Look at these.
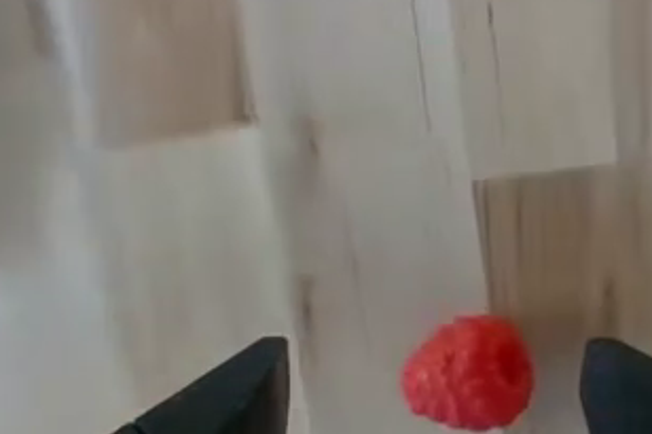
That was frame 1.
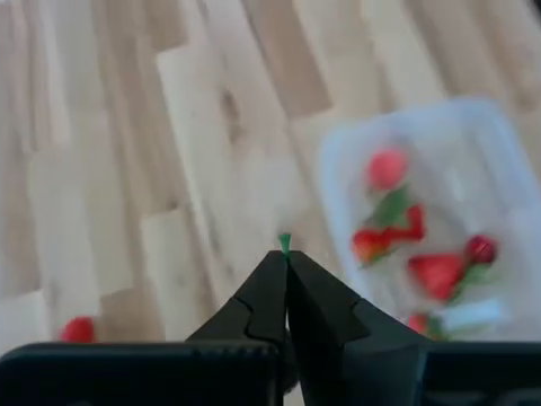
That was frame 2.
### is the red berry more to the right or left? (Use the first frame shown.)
Right.

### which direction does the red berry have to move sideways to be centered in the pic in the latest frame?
Left.

